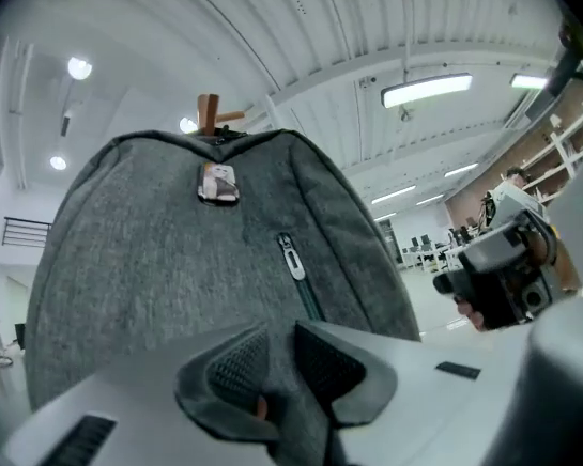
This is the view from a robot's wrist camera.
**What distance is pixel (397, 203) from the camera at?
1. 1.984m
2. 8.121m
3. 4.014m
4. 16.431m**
3. 4.014m

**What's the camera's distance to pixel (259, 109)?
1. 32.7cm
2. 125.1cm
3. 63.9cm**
2. 125.1cm

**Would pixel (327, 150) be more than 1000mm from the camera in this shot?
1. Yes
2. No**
1. Yes

